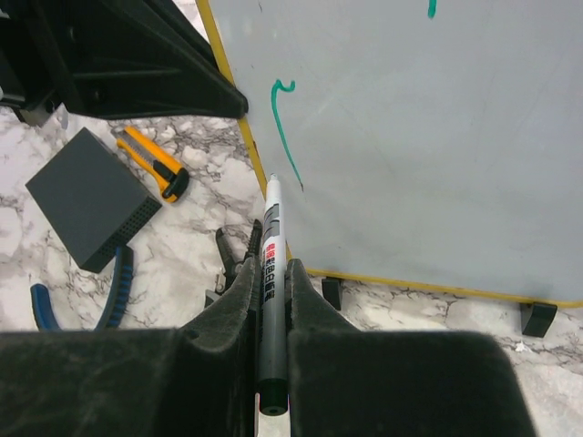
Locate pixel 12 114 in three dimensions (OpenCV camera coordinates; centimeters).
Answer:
(-42.4, -16.1, 53.0)

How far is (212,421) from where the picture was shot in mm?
59

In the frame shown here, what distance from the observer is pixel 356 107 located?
16.8 centimetres

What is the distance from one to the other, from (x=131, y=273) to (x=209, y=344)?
32.8cm

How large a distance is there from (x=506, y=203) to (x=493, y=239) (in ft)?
0.100

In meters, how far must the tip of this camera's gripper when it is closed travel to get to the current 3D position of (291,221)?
0.100

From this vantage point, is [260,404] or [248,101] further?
[248,101]

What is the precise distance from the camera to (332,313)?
91 mm

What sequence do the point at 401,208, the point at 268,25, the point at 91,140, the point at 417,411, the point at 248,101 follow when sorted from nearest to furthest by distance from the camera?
the point at 417,411
the point at 268,25
the point at 248,101
the point at 401,208
the point at 91,140

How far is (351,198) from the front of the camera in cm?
21.5

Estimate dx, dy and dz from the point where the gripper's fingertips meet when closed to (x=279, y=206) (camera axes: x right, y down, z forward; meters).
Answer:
(-0.002, -0.027, 0.027)

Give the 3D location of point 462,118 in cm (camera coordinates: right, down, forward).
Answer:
(7.5, -4.6, 15.8)

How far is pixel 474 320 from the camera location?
0.861 feet

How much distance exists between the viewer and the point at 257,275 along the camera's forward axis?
127mm

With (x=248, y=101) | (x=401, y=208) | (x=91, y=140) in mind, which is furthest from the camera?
(x=91, y=140)

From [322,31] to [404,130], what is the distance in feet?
0.194

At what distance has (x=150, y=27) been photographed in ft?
0.502

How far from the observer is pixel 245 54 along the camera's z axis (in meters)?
0.162

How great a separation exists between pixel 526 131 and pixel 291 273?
0.121 m

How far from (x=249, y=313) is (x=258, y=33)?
0.122 meters

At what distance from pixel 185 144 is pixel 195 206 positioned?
83 mm

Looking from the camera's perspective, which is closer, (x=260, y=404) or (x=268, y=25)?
(x=260, y=404)

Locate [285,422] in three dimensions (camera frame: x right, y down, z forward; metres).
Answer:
(-0.007, 0.155, 0.272)

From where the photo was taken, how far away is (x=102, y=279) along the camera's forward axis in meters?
0.369

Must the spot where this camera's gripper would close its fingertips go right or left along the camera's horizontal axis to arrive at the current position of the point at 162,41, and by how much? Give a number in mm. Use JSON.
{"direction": "left", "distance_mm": 53}

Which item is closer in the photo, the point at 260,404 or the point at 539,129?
the point at 260,404

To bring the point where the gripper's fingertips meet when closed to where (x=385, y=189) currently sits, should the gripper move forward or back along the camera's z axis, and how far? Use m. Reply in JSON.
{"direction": "forward", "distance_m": 0.053}
